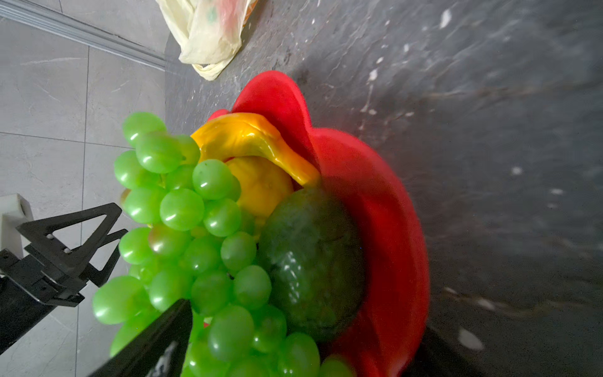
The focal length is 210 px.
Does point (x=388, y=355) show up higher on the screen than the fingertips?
no
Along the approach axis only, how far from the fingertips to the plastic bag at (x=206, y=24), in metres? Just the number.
0.180
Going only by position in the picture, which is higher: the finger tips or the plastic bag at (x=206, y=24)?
the plastic bag at (x=206, y=24)
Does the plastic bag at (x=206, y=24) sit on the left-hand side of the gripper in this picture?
yes
